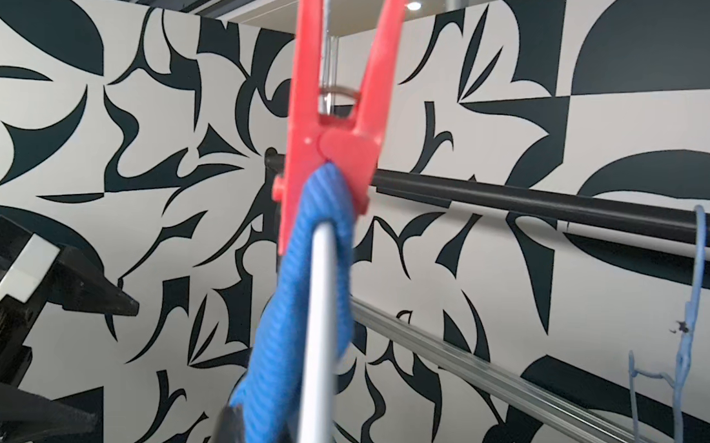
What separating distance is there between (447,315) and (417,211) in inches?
6.70

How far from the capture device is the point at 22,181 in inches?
22.87

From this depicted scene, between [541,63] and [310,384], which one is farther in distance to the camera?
[541,63]

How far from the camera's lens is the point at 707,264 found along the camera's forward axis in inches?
21.68

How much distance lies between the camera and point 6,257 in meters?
0.243

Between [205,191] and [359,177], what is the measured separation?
774 mm

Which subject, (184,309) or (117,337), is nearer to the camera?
(117,337)

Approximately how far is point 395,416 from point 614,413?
1.241ft

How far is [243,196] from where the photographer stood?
0.860 metres

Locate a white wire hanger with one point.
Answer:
(315, 327)

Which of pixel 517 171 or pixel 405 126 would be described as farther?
pixel 405 126

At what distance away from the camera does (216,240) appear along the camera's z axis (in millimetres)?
836

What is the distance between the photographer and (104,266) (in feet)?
2.280

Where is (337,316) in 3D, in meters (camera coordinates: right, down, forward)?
(-0.004, 0.014, 0.070)

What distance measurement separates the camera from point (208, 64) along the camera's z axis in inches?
29.62

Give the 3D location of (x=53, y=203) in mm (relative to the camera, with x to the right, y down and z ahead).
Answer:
(-486, -25, 618)

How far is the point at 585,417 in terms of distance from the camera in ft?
2.116

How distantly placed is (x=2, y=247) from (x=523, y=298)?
0.650 m
